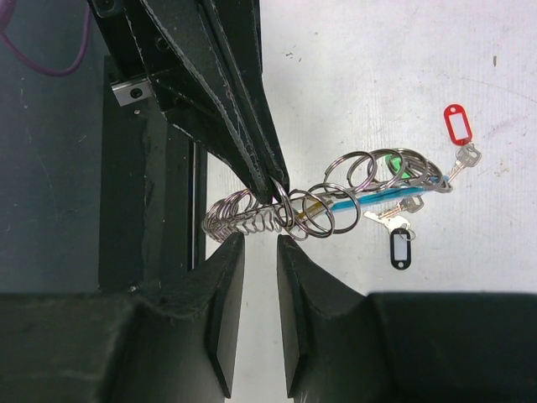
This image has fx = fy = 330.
Prompt: Sideways move to line up with the red-tagged key, please. Report lengths in meters.
Response: right by 0.221

Prompt: depth from camera for the red-tagged key
Report lengths in meters.
Response: 0.377

